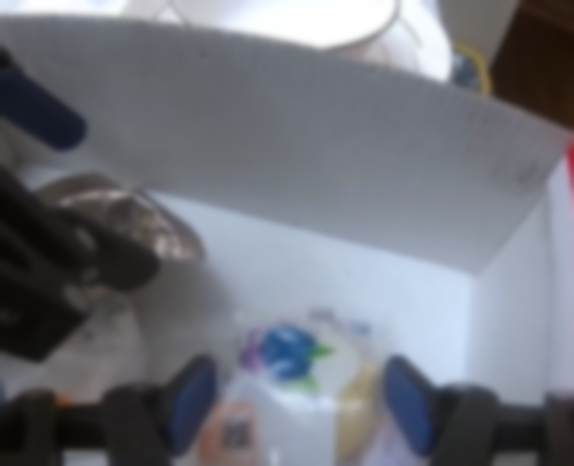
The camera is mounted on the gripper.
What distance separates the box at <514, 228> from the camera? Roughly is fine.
0.19 m
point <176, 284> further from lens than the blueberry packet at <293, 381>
yes
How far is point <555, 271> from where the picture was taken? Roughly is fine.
0.14 m
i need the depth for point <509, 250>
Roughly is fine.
0.19 m
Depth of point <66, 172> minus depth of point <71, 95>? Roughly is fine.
0.05 m
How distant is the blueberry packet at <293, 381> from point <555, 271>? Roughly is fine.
0.09 m
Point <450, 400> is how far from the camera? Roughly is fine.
0.09 m
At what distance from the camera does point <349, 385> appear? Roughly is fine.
0.12 m
